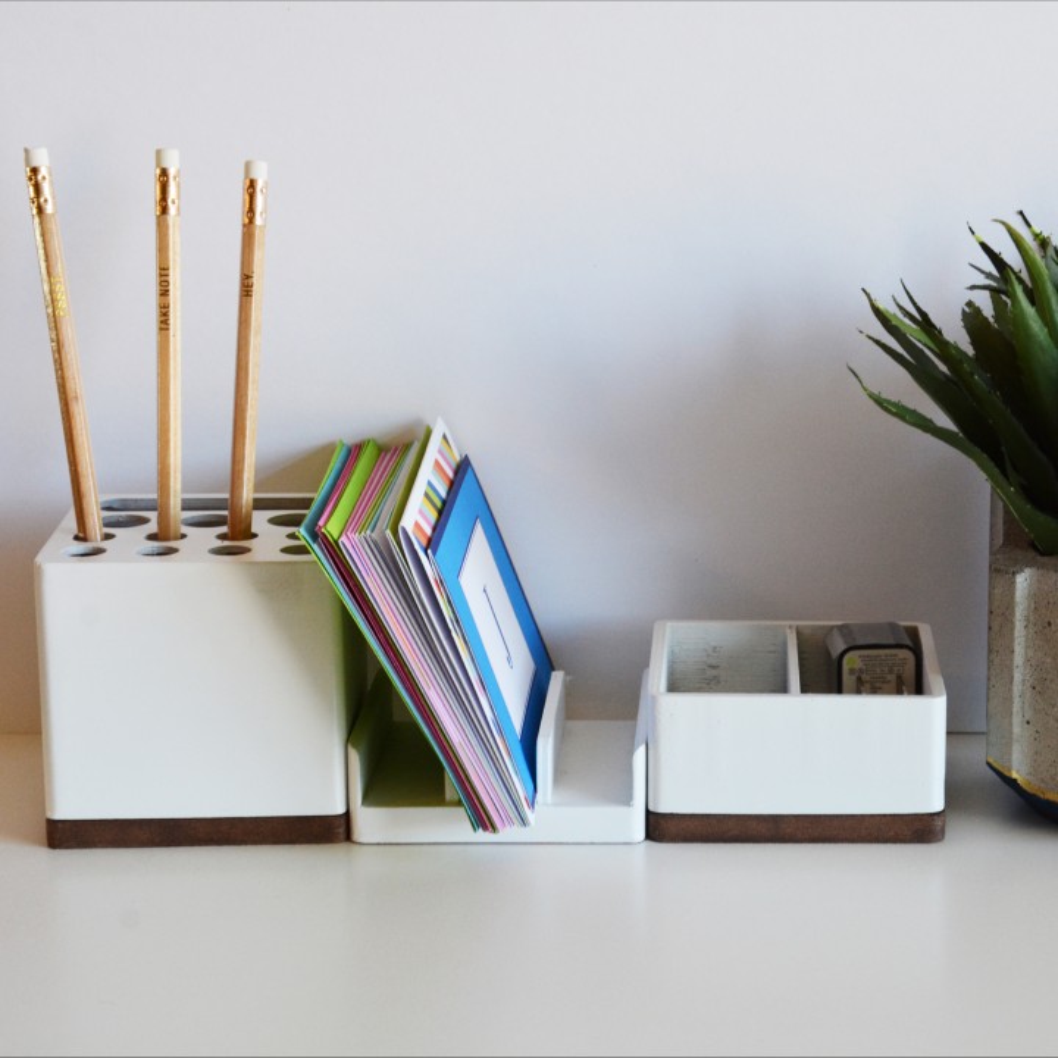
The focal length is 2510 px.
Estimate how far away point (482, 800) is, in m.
0.73
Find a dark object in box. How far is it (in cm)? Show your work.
Position in the image: (873, 659)
Edge pixels: (826, 645), (920, 672)
Size in pixels = √((920 − 826)² + (672 − 645)²) = 98 px
Actual size ≈ 3.0 cm
Distance from the camera = focal length × actual size / size in pixels = 2510 × 3.0 / 98 = 76.8 cm
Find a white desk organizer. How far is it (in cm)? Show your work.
Position in the image: (191, 682)
Edge pixels: (150, 500), (224, 841)
Size in pixels = √((224 − 150)² + (841 − 500)²) = 349 px
Actual size ≈ 10.1 cm
Distance from the camera = focal length × actual size / size in pixels = 2510 × 10.1 / 349 = 72.6 cm
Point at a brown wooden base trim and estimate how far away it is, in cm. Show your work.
Position in the image: (200, 830)
Edge pixels: (47, 833), (347, 828)
Size in pixels = √((347 − 47)² + (833 − 828)²) = 300 px
Actual size ≈ 8.8 cm
Distance from the camera = focal length × actual size / size in pixels = 2510 × 8.8 / 300 = 73.6 cm
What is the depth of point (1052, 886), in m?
0.71
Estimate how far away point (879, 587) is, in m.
0.82
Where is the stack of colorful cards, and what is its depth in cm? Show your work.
Position in the image: (438, 612)
Edge pixels: (368, 441), (526, 823)
Size in pixels = √((526 − 368)² + (823 − 441)²) = 413 px
Actual size ≈ 11.9 cm
Distance from the camera = focal length × actual size / size in pixels = 2510 × 11.9 / 413 = 72.3 cm
